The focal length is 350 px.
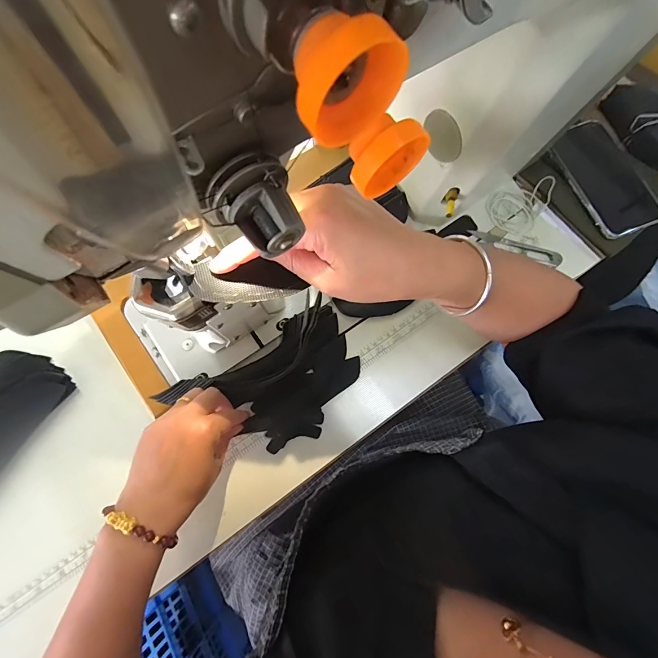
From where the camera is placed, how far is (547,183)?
0.453 m

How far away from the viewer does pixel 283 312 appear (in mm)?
413

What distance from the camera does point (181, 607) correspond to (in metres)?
0.665

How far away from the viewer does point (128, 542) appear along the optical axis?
10.38 inches

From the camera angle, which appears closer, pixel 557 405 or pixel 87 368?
pixel 557 405

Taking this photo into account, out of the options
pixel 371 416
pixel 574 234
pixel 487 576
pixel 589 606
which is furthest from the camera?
pixel 574 234

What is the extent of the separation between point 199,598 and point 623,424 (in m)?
0.823

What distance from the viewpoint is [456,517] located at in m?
0.244

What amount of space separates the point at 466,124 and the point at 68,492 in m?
0.553

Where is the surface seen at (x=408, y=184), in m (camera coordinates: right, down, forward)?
(0.096, -0.173, 0.418)

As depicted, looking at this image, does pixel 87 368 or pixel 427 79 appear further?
pixel 87 368

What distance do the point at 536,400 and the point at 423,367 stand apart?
0.120 m

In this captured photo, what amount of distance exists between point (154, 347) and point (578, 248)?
1.755 ft

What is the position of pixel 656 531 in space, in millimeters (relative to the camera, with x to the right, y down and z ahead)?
(174, 108, 183)

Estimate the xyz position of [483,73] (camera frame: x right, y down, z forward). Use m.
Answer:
(0.113, -0.186, 0.254)

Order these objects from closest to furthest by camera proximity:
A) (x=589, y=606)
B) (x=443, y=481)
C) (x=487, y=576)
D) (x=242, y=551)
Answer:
1. (x=589, y=606)
2. (x=487, y=576)
3. (x=443, y=481)
4. (x=242, y=551)

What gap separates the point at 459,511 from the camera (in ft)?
0.808

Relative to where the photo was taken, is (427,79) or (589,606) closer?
(589,606)

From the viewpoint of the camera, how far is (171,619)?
61.9 centimetres

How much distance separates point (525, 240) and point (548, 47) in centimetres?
27.2

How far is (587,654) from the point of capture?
157 mm

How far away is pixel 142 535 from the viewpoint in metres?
0.267
